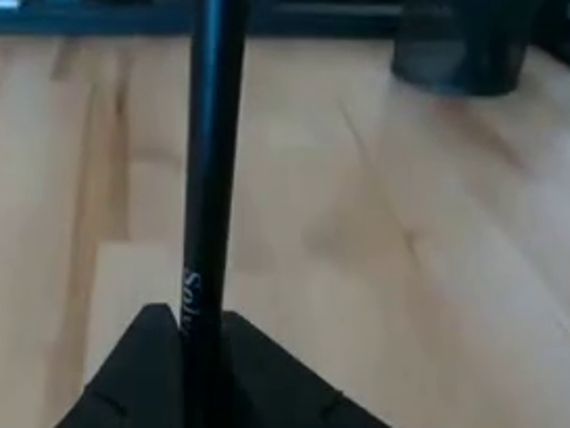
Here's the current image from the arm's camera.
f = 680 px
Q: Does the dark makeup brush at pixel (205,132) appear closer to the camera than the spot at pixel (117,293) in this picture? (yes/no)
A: yes
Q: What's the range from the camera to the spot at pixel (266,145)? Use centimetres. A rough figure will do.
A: 37 cm
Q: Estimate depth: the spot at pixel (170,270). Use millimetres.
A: 268 mm
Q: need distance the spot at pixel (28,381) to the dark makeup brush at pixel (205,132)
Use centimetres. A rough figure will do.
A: 16 cm
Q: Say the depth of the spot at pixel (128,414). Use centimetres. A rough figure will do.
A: 7 cm
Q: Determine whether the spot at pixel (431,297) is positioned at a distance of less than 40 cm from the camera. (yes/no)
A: yes
